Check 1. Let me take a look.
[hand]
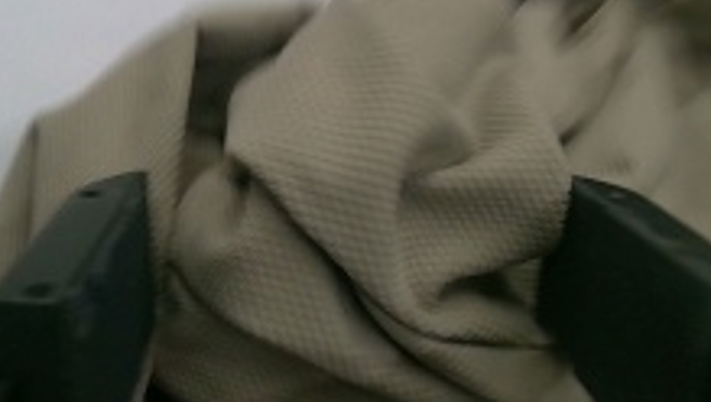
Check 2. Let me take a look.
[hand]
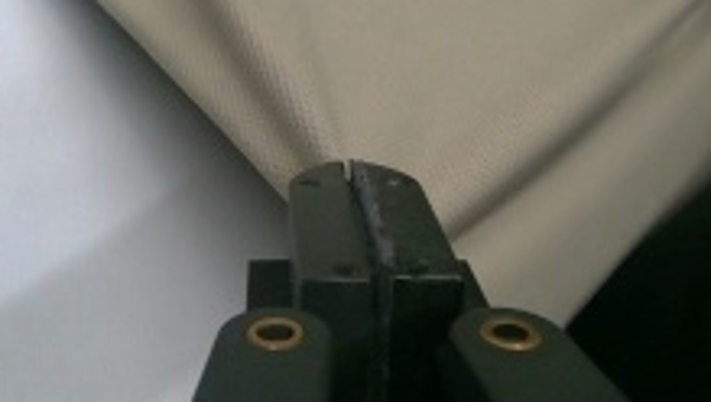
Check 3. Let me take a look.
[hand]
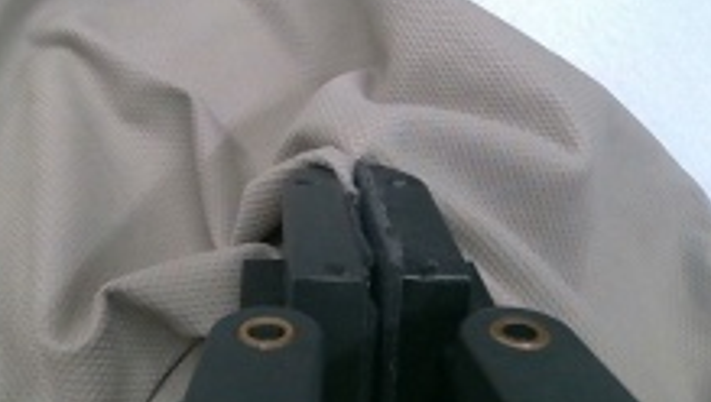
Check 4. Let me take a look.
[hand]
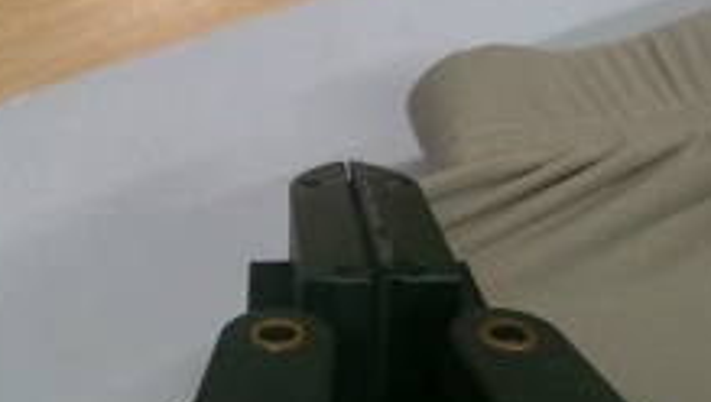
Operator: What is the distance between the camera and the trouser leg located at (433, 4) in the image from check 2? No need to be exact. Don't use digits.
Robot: Eighteen centimetres.
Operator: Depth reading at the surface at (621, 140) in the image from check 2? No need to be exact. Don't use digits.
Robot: Eighteen centimetres.
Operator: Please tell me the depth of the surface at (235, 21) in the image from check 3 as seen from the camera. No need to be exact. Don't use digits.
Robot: Eighteen centimetres.
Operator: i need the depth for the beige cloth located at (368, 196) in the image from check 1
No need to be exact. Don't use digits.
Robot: Nine centimetres.
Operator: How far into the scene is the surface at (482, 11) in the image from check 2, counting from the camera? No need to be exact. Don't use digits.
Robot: Eighteen centimetres.
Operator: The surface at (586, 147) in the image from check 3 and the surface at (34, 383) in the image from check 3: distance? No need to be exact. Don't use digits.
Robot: Twelve centimetres.
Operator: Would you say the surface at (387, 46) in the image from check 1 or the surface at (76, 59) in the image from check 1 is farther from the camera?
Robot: The surface at (76, 59) in the image from check 1.
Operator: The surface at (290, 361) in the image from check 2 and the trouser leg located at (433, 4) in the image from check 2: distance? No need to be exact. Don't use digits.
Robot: Thirteen centimetres.
